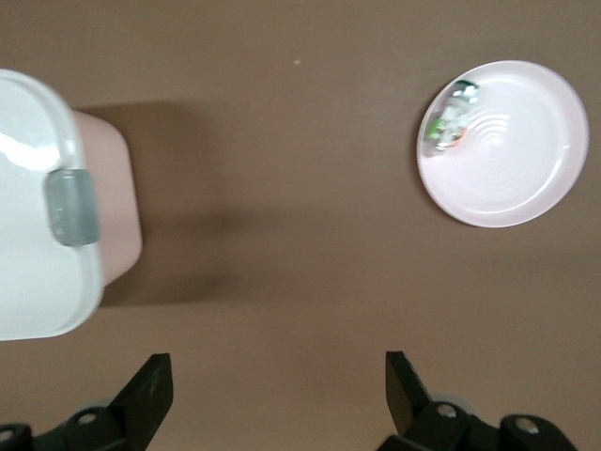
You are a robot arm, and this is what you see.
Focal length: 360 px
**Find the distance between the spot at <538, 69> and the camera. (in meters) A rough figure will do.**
approximately 0.40 meters

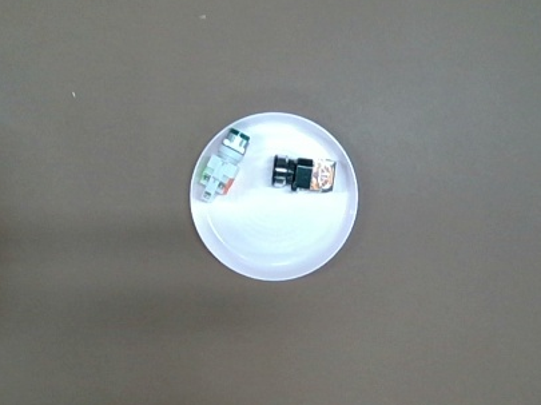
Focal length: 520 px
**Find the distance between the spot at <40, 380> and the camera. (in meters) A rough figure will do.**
approximately 0.61 meters

